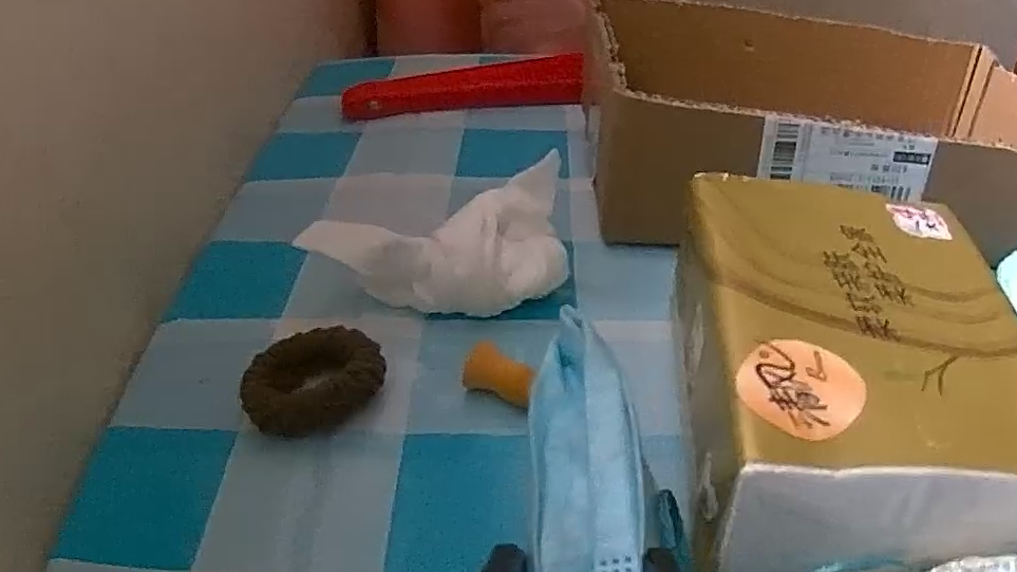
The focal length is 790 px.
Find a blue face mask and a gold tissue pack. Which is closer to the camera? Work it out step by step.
Blue face mask: pixel (572, 510), depth ≈ 14.2 cm
Gold tissue pack: pixel (871, 409), depth ≈ 16.5 cm
Comparison: 14.2 < 16.5
Closer: blue face mask
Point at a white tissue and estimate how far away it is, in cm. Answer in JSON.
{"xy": [496, 252], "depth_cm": 26.8}
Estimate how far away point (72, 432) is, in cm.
21.3
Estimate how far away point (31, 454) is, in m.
0.190
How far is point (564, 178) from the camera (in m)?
0.365
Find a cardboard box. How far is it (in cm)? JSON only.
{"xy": [960, 147], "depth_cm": 28.4}
